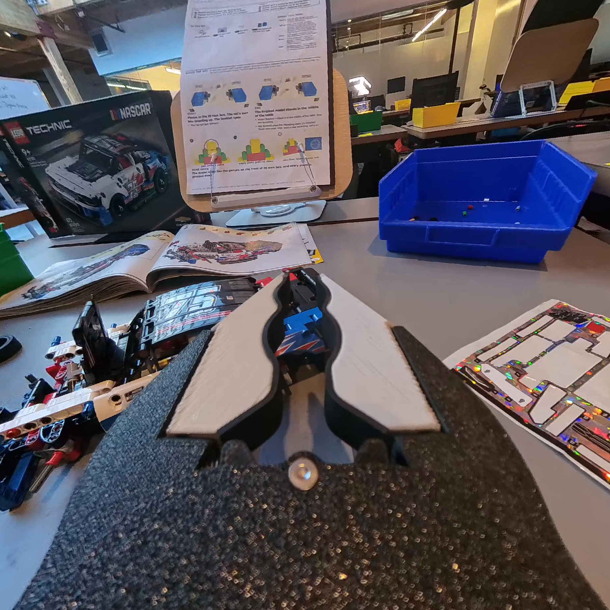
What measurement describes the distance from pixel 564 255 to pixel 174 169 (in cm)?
68.8

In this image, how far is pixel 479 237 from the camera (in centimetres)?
32.5

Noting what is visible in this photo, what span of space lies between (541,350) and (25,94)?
163.24 inches

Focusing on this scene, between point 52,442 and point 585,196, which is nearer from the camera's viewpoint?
point 52,442

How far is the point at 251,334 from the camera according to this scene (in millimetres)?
93

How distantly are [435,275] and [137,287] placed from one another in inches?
16.22

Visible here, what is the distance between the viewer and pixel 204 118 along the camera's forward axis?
511 millimetres

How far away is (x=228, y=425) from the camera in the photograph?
6.4cm

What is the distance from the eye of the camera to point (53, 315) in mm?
376

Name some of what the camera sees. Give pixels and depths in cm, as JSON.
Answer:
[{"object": "part-built car", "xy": [181, 316], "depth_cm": 20.6}, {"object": "open instruction booklet", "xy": [160, 258], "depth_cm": 41.0}]

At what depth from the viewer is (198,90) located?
508 mm

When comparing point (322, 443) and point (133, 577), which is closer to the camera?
point (133, 577)

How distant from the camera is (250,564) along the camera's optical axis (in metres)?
0.041

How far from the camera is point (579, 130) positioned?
1047mm

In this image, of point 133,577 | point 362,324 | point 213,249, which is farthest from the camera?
point 213,249

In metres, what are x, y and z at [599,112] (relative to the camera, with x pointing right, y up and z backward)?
(1.436, 0.933, -1.283)

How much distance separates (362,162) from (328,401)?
6.356 ft

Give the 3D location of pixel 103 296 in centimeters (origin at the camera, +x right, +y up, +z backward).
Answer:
(-29.5, 1.2, -39.0)
